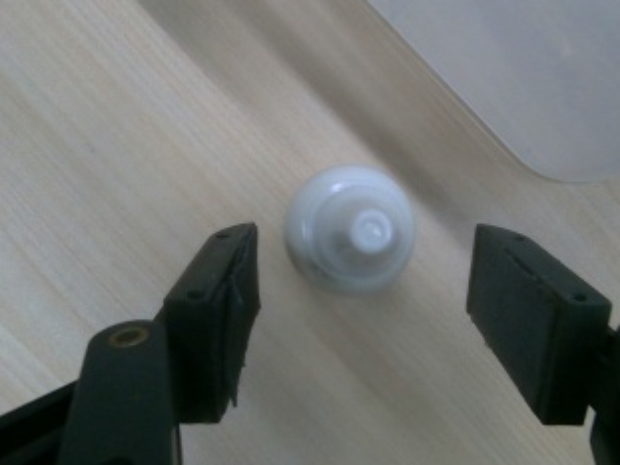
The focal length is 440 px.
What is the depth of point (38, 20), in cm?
14.5
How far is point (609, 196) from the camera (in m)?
0.152
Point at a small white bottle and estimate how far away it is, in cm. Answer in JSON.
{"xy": [349, 224], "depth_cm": 13.8}
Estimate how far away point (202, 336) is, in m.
0.069
